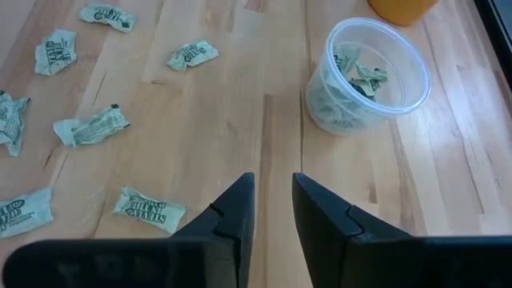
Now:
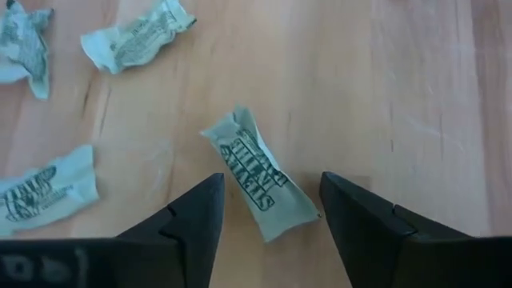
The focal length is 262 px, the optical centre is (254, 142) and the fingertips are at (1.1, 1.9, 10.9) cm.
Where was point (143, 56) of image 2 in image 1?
[93, 138]
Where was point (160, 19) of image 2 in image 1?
[108, 120]
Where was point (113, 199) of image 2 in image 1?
[61, 221]
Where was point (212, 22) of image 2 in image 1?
[138, 125]
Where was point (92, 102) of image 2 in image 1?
[52, 161]
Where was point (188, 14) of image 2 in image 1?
[125, 120]
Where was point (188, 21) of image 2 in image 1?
[125, 124]
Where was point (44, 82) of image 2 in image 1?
[17, 145]
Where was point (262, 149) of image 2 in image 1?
[147, 199]
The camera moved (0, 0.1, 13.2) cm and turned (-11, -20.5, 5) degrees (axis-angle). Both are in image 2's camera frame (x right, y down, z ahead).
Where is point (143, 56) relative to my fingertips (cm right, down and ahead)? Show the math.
In image 1: (93, 138)
Lens distortion: small
Corrected for the turn = (93, 138) rotated by (11, 20.5, -5) degrees = (200, 99)
Disparity in x = 200 − 143 = 57 px
Pixels from centre = 200 − 254 = -54 px
Depth = (focal length × move right − pixels from centre × move ahead) / disparity = (262 × 0 − (-54) × 13.2) / 57 = (0 − (-712.8)) / 57 = 712.8 / 57 = 12.5 cm
Right of the camera = (x − centre x) × depth / focal length = (143 − 254) × 12.5 / 262 = -5.3 cm
Down from the camera = (y − centre y) × depth / focal length = (56 − 142) × 12.5 / 262 = -4.1 cm
Offset = (right, down, depth) − fingertips = (-5.3, -4.1, 12.5) − (1.1, 1.9, 10.9) = (-6.4, -6.0, 1.6) cm
If I closed now, would that point be between the fingertips? no
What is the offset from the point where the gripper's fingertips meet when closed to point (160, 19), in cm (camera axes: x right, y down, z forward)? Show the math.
In image 1: (108, 120)
Lens distortion: small
Corrected for the turn = (108, 120) rotated by (11, 20.5, -5) degrees = (209, 81)
Disparity in y = 81 − 19 = 62 px
Pixels from centre = 81 − 142 = -61 px
Depth = (focal length × move down − pixels from centre × move ahead) / disparity = (262 × 0.1 − (-61) × 13.2) / 62 = (26.2 − (-805.2)) / 62 = 831.4 / 62 = 13.4 cm
Right of the camera = (x − centre x) × depth / focal length = (160 − 254) × 13.4 / 262 = -4.8 cm
Down from the camera = (y − centre y) × depth / focal length = (19 − 142) × 13.4 / 262 = -6.3 cm
Offset = (right, down, depth) − fingertips = (-4.8, -6.3, 13.4) − (1.1, 1.9, 10.9) = (-5.9, -8.2, 2.5) cm
If I closed now, would that point be between the fingertips? no
